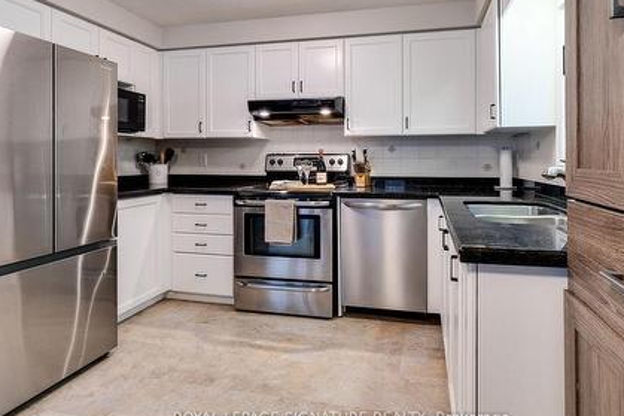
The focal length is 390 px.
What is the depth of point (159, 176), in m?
3.514
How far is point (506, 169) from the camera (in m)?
2.863
